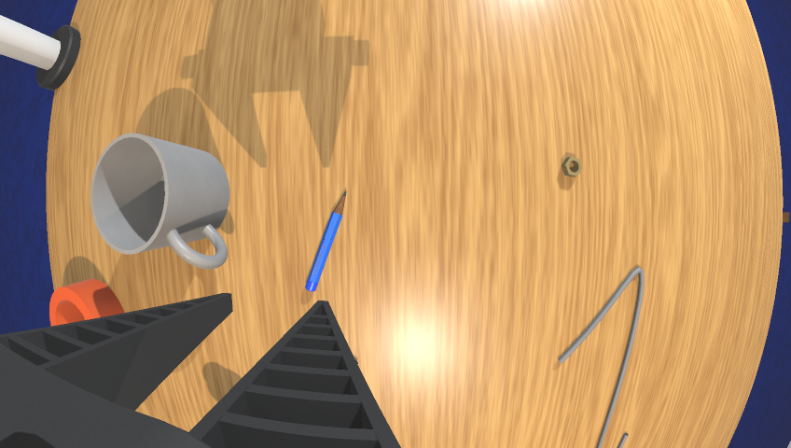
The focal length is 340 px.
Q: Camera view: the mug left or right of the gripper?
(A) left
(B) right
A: A
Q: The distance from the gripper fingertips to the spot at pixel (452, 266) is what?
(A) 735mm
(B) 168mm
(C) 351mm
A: B
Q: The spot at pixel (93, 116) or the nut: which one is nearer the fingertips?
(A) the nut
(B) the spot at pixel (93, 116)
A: A
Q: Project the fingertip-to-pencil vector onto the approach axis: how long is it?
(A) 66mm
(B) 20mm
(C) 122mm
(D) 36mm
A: C
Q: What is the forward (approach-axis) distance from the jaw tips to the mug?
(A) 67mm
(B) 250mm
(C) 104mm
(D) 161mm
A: C
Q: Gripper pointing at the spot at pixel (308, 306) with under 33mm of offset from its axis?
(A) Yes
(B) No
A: B
